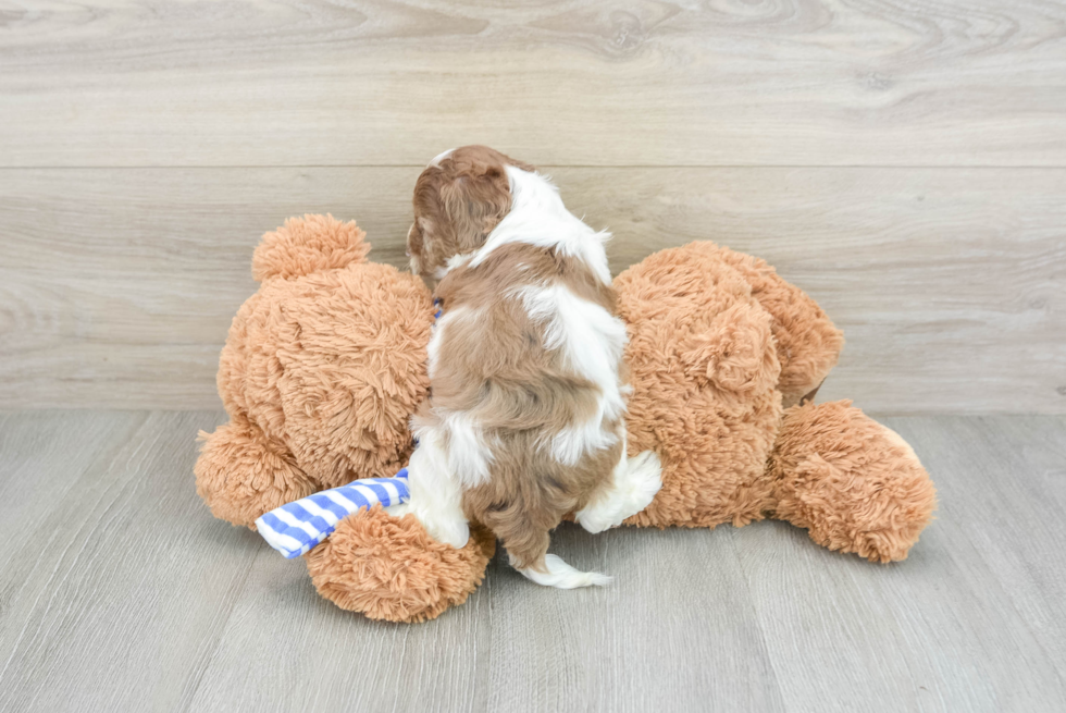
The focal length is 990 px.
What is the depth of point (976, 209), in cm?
77.9
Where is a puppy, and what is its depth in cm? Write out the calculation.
Position in the image: (518, 368)
Edge pixels: (482, 146), (550, 584)
Span in the image = sqrt((550 - 482)^2 + (584 - 146)^2) = 443 px
Actual span: about 27.8 cm
Depth = focal length * actual span / span in the image = 990 * 27.8 / 443 = 62.1 cm
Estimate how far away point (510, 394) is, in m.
0.61
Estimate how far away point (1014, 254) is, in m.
0.80
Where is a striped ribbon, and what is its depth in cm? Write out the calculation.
Position in the image: (326, 512)
Edge pixels: (263, 538), (406, 479)
Span in the image = sqrt((406 - 263)^2 + (538 - 479)^2) = 155 px
Actual span: about 9.8 cm
Depth = focal length * actual span / span in the image = 990 * 9.8 / 155 = 62.6 cm
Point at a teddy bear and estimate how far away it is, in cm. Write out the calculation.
Position in the image: (680, 406)
Edge pixels: (223, 401), (914, 455)
Span in the image = sqrt((914 - 223)^2 + (455 - 401)^2) = 693 px
Actual span: about 47.4 cm
Depth = focal length * actual span / span in the image = 990 * 47.4 / 693 = 67.7 cm
